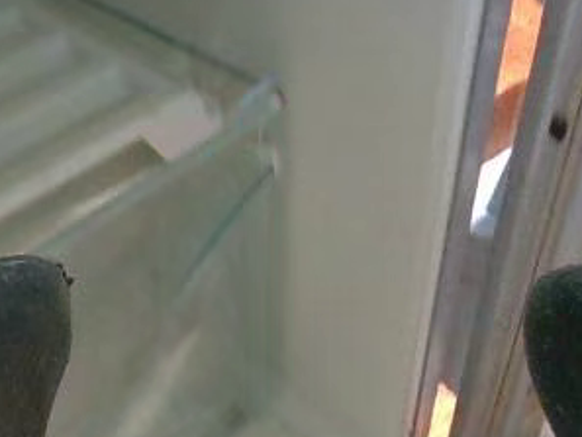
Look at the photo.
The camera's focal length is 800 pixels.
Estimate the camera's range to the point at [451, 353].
The depth is 38.1 cm.

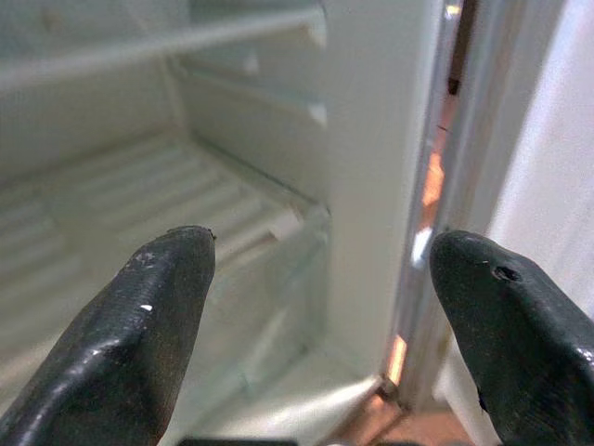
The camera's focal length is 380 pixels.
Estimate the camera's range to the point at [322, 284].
The depth is 45.1 cm.

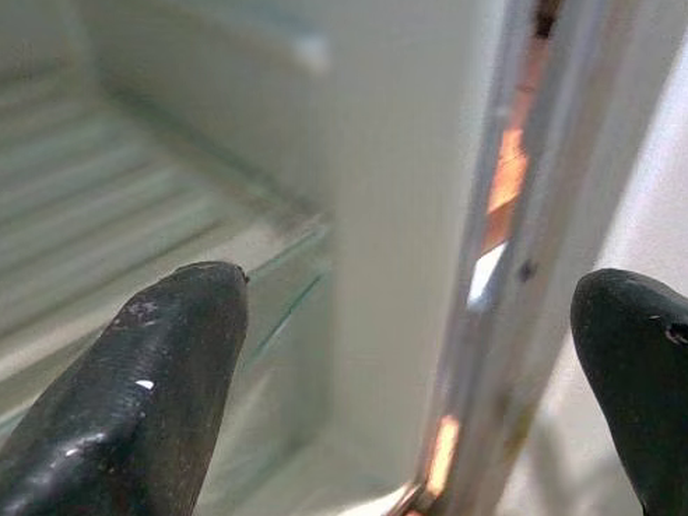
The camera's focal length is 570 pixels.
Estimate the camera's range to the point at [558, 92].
The depth is 21.1 cm.

